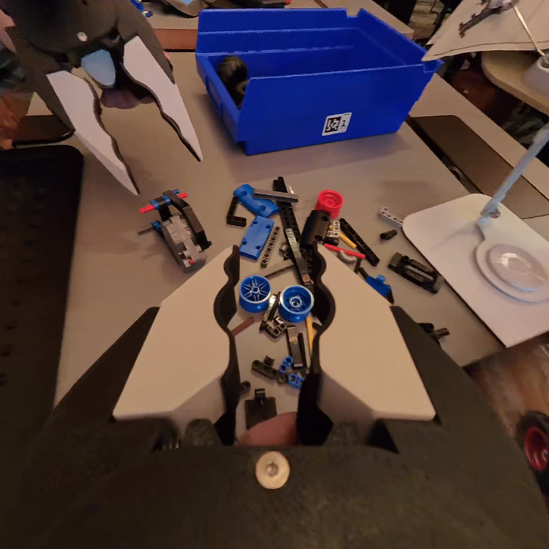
[request] Is point (331, 5) in front of point (475, 256), as seen from the camera?
[reply] No
[request] Is point (317, 270) in front of point (24, 229), as seen from the camera?
[reply] Yes
[request] What is the Euclidean distance between point (331, 5) and point (99, 267)?
[reply] About 86.4 centimetres
